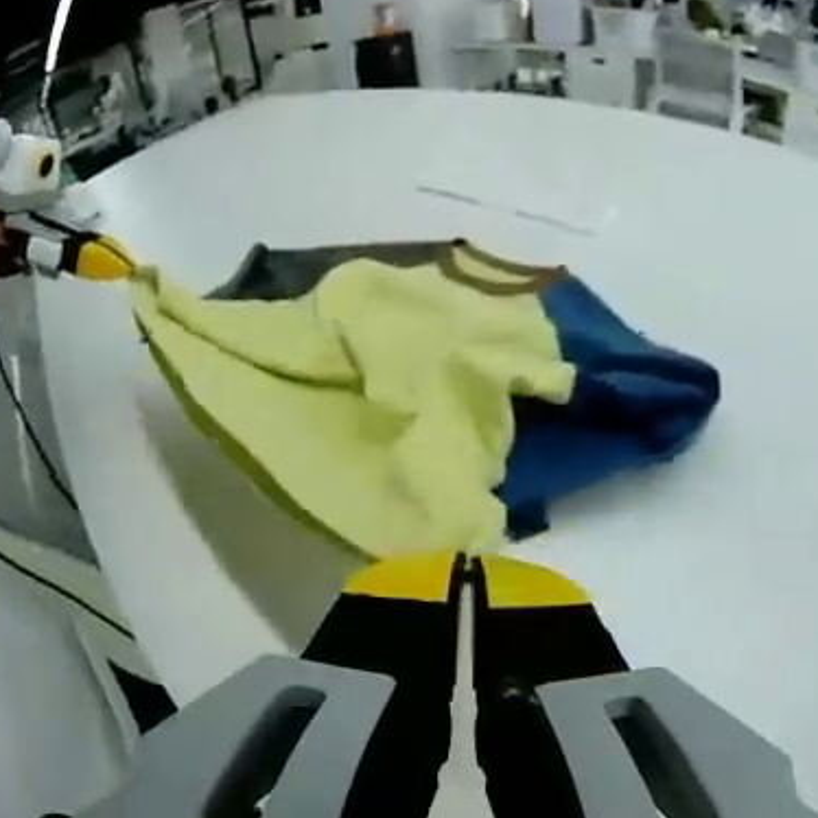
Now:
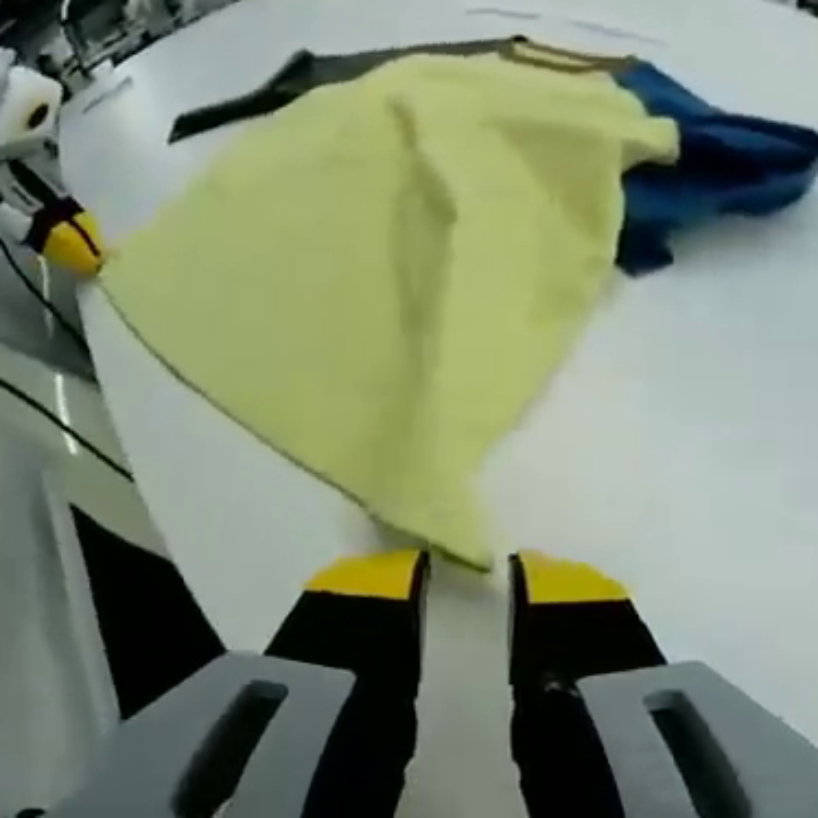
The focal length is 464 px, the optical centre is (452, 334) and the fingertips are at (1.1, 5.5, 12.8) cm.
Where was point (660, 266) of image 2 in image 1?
[537, 533]
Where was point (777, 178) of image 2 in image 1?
[667, 428]
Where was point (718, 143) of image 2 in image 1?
[612, 391]
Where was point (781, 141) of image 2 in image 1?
[677, 385]
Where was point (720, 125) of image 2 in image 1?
[620, 370]
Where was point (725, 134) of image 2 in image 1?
[621, 380]
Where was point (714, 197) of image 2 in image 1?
[602, 451]
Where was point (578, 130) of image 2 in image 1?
[493, 380]
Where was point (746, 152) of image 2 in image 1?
[639, 400]
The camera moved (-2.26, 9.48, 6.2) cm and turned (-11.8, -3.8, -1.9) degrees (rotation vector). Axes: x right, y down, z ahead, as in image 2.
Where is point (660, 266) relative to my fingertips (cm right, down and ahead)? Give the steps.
Same point in image 1: (537, 533)
Lens distortion: too large to triangulate
Estimated depth ≈ 18.8 cm
Right of the camera ≈ 9.1 cm
Down from the camera ≈ -3.0 cm
Offset = (right, down, depth) - fingertips = (9.1, -3.0, 18.8) - (1.1, 5.5, 12.8) = (8.0, -8.5, 6.0) cm
Would closing now pinch that exact spot? no
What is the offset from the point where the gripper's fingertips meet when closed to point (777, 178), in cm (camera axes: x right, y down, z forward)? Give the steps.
Same point in image 1: (667, 428)
Lens distortion: too large to triangulate
Estimated depth ≈ 19.4 cm
Right of the camera ≈ 17.4 cm
Down from the camera ≈ -8.4 cm
Offset = (right, down, depth) - fingertips = (17.4, -8.4, 19.4) - (1.1, 5.5, 12.8) = (16.3, -13.9, 6.6) cm
Would closing now pinch that exact spot? no
